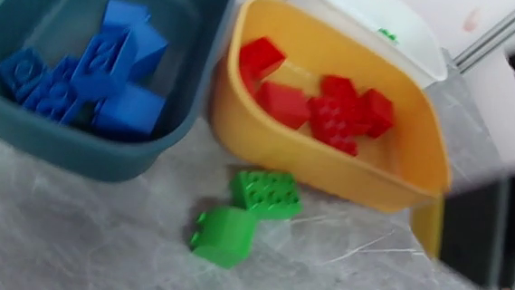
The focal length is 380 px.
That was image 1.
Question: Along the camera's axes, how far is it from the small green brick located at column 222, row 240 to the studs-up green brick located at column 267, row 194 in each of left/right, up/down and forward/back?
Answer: right by 2.5 cm, up by 2.7 cm, forward by 4.7 cm

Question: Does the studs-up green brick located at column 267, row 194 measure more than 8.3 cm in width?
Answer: no

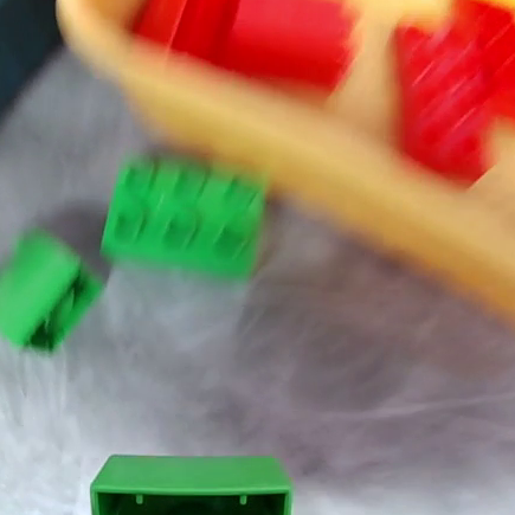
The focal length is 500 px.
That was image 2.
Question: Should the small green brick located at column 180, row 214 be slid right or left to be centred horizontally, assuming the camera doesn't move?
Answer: right

